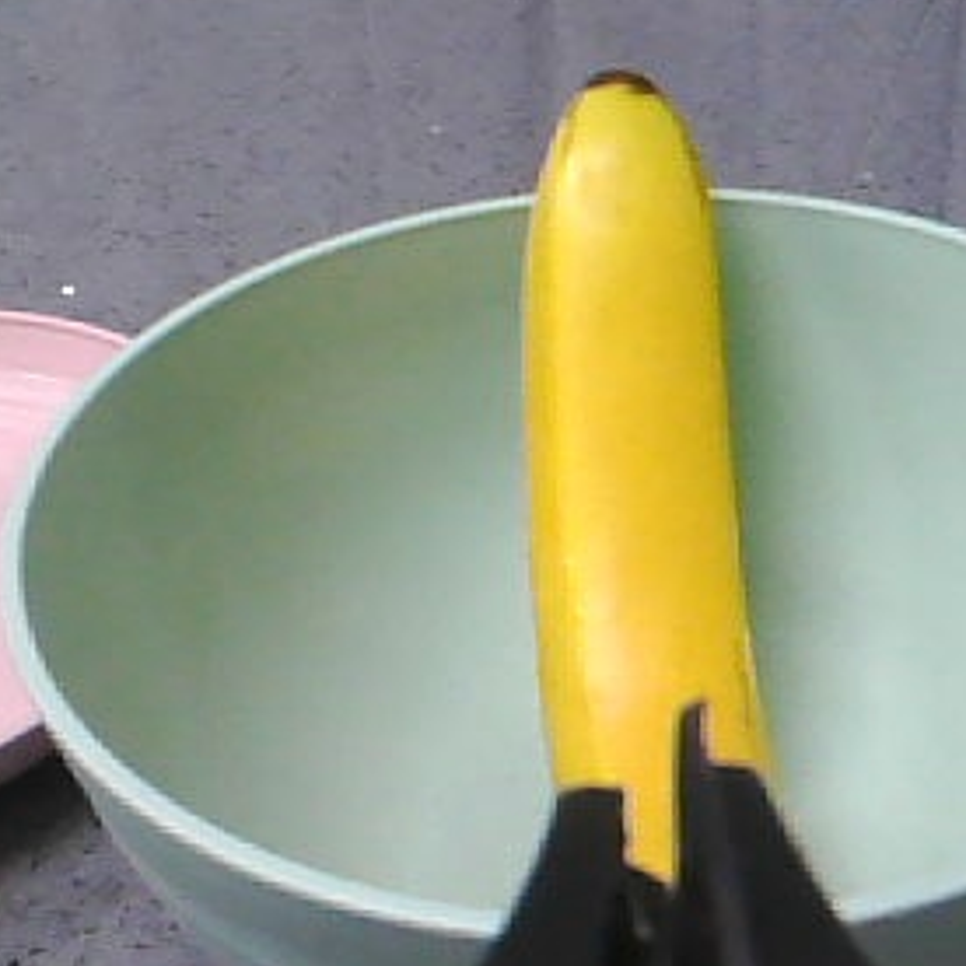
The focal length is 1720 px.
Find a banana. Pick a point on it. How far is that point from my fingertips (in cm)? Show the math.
Where the fingertips would meet: at (677, 912), depth ≈ 11.7 cm
Banana: at (631, 477), depth ≈ 31.4 cm
Forward = object depth - fingertip depth = 31.4 - 11.7 = 19.7 cm
Right of the fingertips ≈ -0.3 cm
Down from the fingertips ≈ -2.5 cm
Straight-line distance = √(forward² + right² + down²) = √(19.7² + (-0.3)² + (-2.5)²) = 19.9 cm
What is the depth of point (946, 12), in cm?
74.5
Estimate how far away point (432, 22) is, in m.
0.746
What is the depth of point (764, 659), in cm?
36.5
